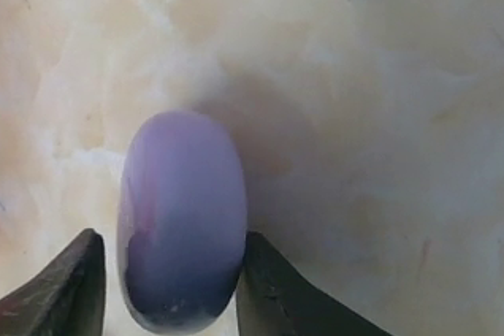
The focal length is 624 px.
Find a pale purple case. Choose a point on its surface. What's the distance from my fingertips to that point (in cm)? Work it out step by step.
Where the fingertips would meet: pixel (175, 242), depth ≈ 14.9 cm
Pale purple case: pixel (181, 200), depth ≈ 12.7 cm
Ahead = object depth - fingertip depth = 12.7 - 14.9 = -2.2 cm
Right of the fingertips ≈ 0.2 cm
Down from the fingertips ≈ -1.1 cm
Distance = √(ahead² + right² + down²) = √((-2.2)² + 0.2² + (-1.1)²) = 2.5 cm
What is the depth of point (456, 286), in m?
0.12
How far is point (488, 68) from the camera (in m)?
0.12
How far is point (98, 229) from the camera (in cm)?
18.2
